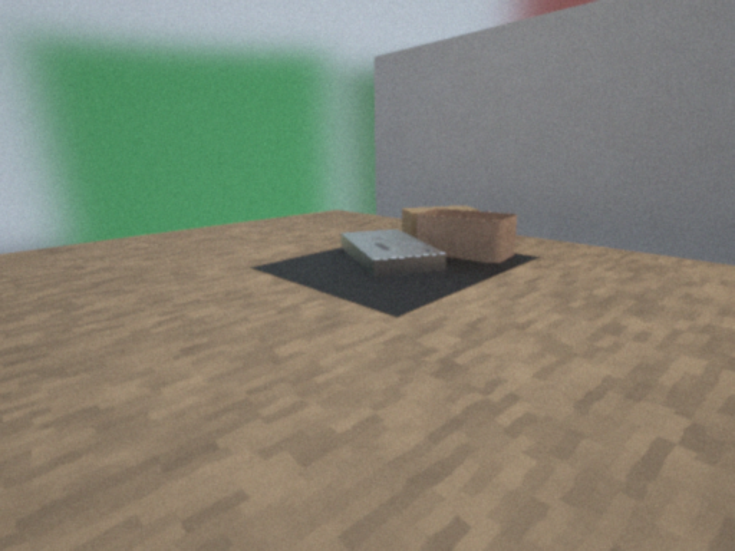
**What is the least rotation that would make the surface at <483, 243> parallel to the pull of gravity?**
roughly 0°

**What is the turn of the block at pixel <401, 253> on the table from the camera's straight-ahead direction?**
roughly 16°

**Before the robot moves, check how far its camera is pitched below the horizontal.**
roughly 16°

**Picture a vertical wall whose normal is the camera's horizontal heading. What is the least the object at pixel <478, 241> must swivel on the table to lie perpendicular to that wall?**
roughly 52°

